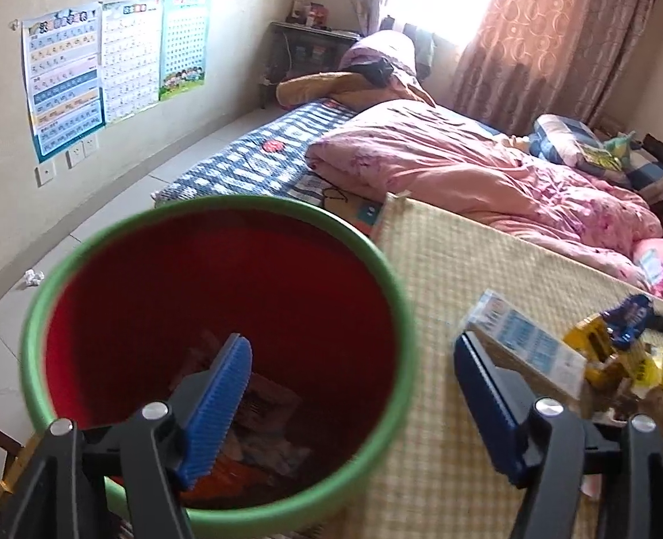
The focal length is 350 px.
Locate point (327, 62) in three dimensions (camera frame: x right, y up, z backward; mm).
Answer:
(-54, 1591, -2401)

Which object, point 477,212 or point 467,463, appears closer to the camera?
point 467,463

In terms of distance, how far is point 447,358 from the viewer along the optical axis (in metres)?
0.256

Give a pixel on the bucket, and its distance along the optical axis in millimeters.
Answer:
[70, 276], 183 millimeters

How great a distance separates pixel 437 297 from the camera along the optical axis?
302 millimetres

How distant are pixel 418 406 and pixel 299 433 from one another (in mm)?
143

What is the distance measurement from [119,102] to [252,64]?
1216mm

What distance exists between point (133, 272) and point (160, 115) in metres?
1.733

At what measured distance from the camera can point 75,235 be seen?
1.270 m

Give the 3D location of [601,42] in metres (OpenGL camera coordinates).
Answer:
(1.976, 1.654, -1.613)

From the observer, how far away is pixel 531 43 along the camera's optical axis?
187.8cm

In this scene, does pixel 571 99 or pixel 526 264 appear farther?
pixel 571 99

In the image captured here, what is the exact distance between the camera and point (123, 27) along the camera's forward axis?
1034 millimetres

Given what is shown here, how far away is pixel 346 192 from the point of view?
101.3 centimetres

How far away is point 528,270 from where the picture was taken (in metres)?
0.360

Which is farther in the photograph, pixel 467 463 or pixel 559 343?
pixel 559 343

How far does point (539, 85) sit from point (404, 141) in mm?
1981

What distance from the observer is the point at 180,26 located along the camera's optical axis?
1354 millimetres
